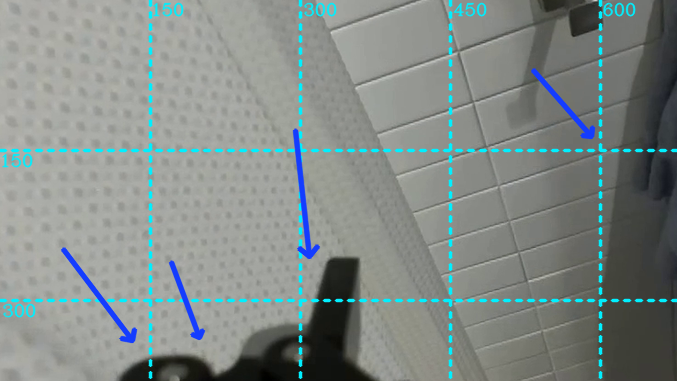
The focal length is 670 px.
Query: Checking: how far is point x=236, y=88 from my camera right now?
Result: The camera is 13.2 in from point x=236, y=88.
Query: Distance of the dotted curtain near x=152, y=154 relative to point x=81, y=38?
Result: Roughly 2.2 in in a straight line.
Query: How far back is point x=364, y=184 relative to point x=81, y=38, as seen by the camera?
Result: by 10.5 in
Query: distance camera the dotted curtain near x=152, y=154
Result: Depth: 12.2 in.
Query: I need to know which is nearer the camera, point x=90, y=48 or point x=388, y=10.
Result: Pretty sure it's point x=90, y=48.
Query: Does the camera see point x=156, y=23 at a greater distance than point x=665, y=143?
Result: No
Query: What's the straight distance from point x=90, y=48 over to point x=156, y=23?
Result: approx 1.2 in
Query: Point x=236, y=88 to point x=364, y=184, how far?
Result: approx 8.8 in
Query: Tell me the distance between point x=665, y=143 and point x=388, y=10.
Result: Just about 15.7 in.
